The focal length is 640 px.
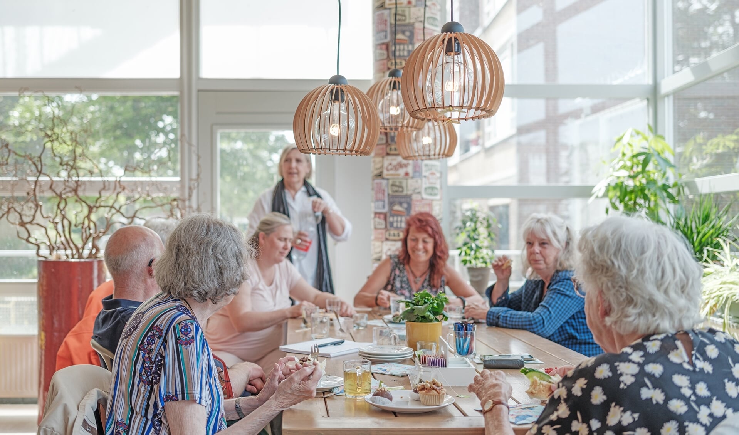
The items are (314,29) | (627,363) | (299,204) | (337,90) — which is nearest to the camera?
(627,363)

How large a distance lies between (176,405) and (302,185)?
2877 mm

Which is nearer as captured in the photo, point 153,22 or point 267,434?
point 267,434

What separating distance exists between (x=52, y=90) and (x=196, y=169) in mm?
1215

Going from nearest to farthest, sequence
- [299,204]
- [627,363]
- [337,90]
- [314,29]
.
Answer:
[627,363] < [337,90] < [299,204] < [314,29]

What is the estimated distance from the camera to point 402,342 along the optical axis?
2.53 meters

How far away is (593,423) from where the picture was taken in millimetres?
1187

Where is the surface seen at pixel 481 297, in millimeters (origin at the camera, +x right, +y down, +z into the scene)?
(730, 521, 4156)

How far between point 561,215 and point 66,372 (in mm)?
4141

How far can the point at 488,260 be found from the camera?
482 cm

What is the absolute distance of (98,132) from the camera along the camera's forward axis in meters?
4.84

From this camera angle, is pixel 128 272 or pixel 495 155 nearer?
pixel 128 272

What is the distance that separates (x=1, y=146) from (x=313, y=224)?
74.4 inches

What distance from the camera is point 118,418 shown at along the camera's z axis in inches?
57.0

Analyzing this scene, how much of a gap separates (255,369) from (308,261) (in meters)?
1.98

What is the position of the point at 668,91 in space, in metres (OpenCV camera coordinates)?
(2.25, -0.95, 4.81)

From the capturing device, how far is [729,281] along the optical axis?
3.48m

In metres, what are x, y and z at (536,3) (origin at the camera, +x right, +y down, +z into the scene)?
(1.31, -1.68, 5.03)

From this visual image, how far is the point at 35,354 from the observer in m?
4.62

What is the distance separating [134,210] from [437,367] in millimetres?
3716

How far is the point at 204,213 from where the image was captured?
1647 millimetres

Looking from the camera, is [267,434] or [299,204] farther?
[299,204]

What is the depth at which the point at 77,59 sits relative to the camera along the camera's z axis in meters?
4.81
